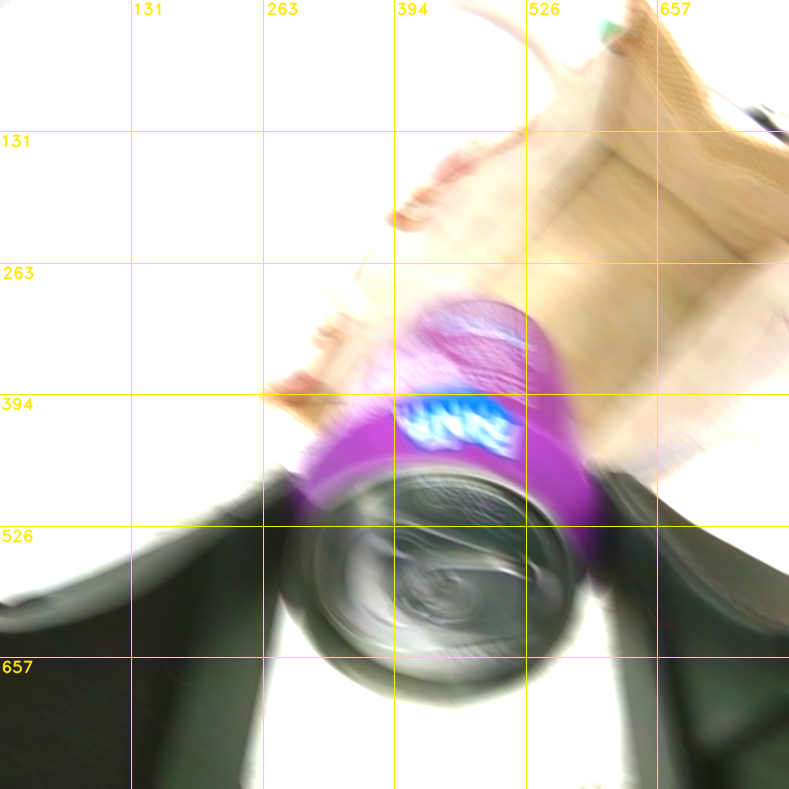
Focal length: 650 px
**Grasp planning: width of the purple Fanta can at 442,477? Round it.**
0.06 metres

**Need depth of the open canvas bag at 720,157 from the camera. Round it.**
0.25 metres

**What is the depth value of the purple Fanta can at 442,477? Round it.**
0.11 metres

